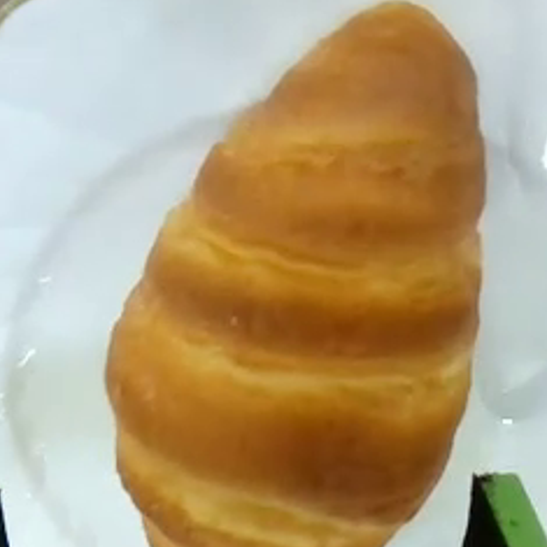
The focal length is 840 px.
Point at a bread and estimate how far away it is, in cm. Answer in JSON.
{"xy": [292, 350], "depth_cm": 13.6}
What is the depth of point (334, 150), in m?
0.135
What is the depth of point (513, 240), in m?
0.164
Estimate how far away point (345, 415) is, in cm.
13.6
